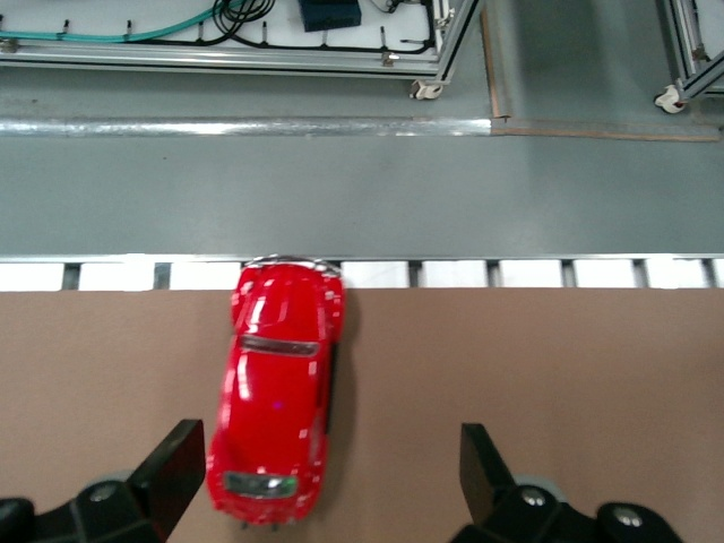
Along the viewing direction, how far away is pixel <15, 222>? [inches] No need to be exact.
About 37 inches from the camera.
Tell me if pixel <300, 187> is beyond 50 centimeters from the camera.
yep
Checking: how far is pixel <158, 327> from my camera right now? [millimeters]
About 195 millimeters.
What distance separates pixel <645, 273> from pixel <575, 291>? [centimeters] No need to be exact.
Straight line: 4 centimeters.
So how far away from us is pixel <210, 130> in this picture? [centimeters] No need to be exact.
Approximately 101 centimeters.
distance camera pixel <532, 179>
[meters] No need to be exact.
I'd estimate 1.07 meters.
